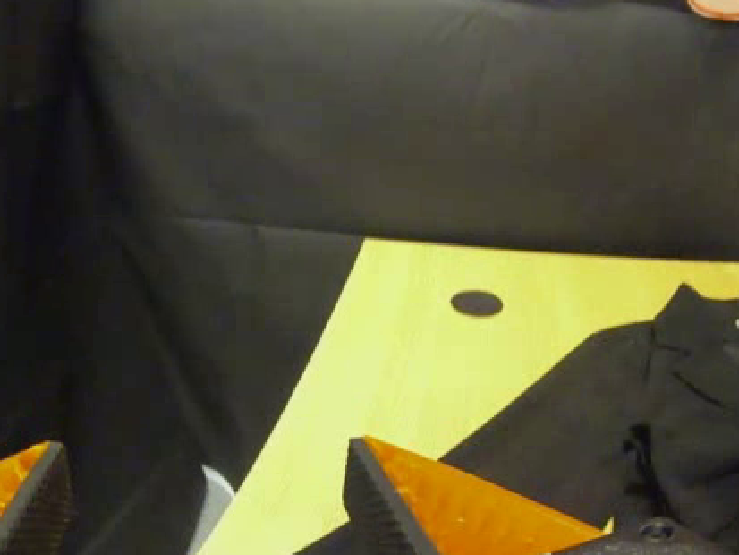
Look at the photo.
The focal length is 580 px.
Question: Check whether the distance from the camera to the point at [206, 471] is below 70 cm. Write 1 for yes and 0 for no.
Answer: 0

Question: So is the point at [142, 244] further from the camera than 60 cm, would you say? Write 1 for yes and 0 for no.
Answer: 1

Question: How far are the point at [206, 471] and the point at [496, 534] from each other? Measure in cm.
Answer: about 121.6 cm

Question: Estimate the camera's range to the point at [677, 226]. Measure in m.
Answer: about 0.827 m

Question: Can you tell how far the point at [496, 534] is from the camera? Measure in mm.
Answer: about 112 mm

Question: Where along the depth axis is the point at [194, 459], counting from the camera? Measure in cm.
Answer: about 113.5 cm

